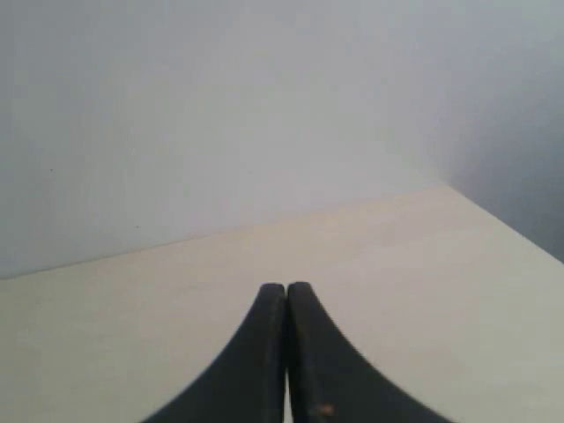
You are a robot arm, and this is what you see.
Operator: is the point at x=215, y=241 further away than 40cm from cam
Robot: Yep.
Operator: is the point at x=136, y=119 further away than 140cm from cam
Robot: Nope.
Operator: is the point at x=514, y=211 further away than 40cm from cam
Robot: Yep.
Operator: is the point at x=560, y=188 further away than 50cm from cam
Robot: Yep.
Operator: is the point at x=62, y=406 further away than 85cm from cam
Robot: Nope.
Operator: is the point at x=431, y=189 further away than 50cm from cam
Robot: Yep.
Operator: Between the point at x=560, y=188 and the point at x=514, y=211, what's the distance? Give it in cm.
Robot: 9.6cm.
